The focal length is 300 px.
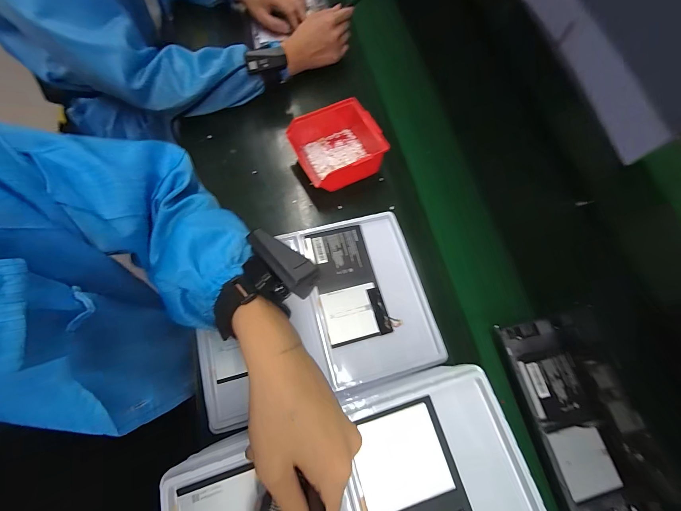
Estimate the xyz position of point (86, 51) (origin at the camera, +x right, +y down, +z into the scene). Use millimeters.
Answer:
(-343, -275, 404)

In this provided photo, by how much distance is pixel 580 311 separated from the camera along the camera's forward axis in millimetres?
463

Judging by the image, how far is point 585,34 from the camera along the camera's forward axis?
506 mm

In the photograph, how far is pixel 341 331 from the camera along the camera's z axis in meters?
0.428

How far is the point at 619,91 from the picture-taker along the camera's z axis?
542 millimetres

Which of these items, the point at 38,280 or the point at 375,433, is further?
the point at 375,433

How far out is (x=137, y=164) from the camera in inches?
11.09

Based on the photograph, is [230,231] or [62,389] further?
[230,231]

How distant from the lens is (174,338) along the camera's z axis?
0.398 meters

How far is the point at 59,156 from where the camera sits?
246mm

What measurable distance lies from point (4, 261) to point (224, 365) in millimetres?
273

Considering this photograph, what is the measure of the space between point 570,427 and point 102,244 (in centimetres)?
57.4

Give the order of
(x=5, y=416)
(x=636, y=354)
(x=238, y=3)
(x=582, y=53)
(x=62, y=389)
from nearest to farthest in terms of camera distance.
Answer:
(x=5, y=416) → (x=62, y=389) → (x=636, y=354) → (x=582, y=53) → (x=238, y=3)

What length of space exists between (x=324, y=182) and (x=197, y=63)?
29.9 cm

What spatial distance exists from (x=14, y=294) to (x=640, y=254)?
1296 millimetres

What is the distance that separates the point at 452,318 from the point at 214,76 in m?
0.584

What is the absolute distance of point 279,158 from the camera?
53.2cm

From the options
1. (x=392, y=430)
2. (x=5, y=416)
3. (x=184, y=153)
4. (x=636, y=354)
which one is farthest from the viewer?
(x=636, y=354)

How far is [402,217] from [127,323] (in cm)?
45.0

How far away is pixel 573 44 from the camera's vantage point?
20.57 inches

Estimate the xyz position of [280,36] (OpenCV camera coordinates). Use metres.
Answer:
(-0.124, -0.450, 0.614)

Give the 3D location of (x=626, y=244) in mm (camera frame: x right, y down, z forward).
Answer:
(873, -32, 915)

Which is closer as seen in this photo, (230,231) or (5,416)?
(5,416)
